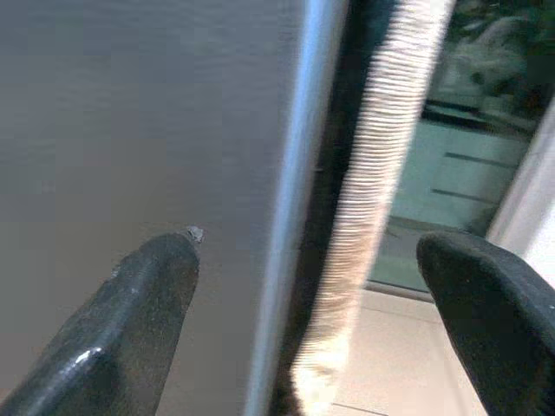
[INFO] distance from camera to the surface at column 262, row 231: 14.6cm
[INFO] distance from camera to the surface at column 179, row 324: 8.5cm
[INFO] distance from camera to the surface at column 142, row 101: 12.2cm
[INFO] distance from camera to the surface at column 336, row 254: 14.8cm
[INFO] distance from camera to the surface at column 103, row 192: 14.0cm
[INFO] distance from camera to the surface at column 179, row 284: 8.4cm
